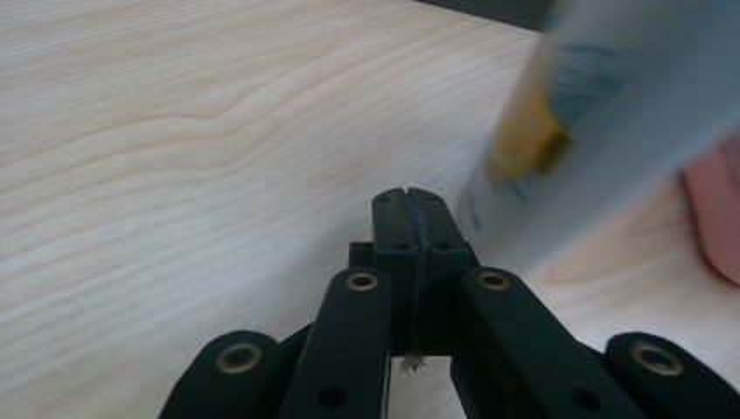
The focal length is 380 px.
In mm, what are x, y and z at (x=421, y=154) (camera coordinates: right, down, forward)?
(20, -22, 152)

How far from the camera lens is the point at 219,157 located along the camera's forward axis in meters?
0.147

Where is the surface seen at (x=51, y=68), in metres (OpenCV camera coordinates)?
(-0.138, -0.061, 0.163)

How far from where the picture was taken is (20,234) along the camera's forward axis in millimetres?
130

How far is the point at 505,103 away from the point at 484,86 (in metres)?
0.013

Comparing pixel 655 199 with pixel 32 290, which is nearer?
pixel 32 290

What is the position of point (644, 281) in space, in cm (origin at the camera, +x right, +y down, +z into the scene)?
(9.6, 2.5, 13.2)

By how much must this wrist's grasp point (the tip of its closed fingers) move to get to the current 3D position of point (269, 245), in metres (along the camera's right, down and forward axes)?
(-0.044, 0.005, 0.018)

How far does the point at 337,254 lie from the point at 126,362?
71 mm

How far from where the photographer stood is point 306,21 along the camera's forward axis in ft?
0.605

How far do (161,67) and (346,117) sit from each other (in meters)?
0.087

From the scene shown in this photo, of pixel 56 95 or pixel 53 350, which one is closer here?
pixel 53 350

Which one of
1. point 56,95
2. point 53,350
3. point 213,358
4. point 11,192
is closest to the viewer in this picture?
point 213,358

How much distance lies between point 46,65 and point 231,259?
5.06 inches

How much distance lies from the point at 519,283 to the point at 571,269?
0.242 feet

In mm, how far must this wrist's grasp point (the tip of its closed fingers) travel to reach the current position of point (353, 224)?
28

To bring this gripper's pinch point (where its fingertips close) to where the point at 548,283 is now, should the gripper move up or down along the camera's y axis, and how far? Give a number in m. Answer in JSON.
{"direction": "down", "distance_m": 0.018}

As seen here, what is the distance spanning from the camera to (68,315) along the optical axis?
11.8cm

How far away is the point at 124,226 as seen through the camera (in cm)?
13.2

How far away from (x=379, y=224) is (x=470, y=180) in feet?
0.200

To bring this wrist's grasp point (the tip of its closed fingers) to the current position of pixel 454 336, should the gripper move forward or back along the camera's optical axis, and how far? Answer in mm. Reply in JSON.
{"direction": "back", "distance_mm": 32}

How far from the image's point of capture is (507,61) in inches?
7.02

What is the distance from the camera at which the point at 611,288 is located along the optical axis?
0.427ft

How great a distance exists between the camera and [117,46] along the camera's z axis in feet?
0.562

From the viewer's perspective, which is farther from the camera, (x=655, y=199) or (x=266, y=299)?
(x=655, y=199)

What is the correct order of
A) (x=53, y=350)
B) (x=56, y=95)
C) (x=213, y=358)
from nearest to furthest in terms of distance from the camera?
(x=213, y=358) < (x=53, y=350) < (x=56, y=95)

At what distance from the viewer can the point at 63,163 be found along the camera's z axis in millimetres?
143
